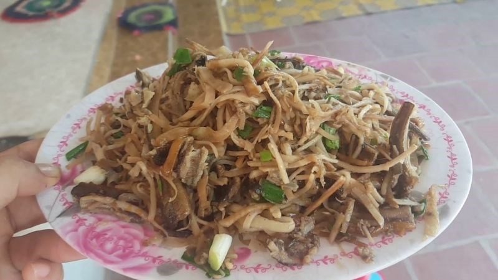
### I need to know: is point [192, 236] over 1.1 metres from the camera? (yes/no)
no

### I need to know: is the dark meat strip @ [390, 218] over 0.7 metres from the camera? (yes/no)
no

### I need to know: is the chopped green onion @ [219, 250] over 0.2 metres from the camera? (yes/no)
yes

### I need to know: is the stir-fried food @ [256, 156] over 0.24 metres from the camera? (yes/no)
yes

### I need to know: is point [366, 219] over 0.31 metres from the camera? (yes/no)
yes

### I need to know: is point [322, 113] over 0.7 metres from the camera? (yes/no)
no

